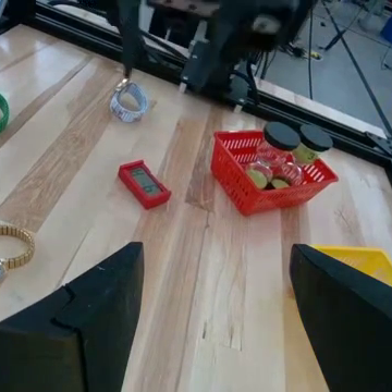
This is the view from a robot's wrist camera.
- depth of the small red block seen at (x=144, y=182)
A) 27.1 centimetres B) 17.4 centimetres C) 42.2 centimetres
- C
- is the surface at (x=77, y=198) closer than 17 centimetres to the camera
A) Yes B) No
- B
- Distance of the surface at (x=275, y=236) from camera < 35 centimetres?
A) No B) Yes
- A
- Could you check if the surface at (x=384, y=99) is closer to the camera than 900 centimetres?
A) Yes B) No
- A
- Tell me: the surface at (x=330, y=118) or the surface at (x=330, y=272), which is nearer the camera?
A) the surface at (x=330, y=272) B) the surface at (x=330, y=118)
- A
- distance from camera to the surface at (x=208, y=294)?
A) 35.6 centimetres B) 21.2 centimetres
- A
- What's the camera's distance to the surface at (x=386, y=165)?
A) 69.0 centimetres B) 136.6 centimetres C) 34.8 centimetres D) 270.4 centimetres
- A
